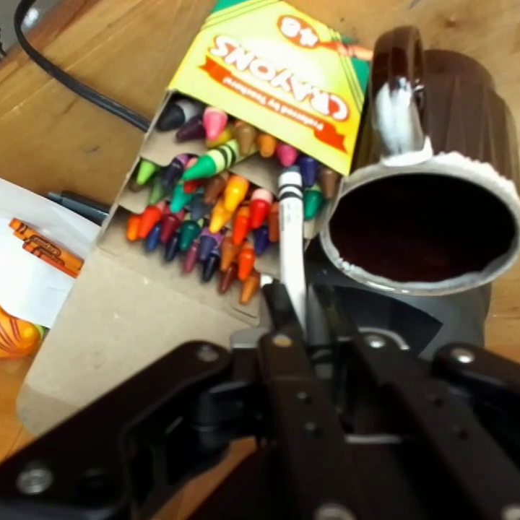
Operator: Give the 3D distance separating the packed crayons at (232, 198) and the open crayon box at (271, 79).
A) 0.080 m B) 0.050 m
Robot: B
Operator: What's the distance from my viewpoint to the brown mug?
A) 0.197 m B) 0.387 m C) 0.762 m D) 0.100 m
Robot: A
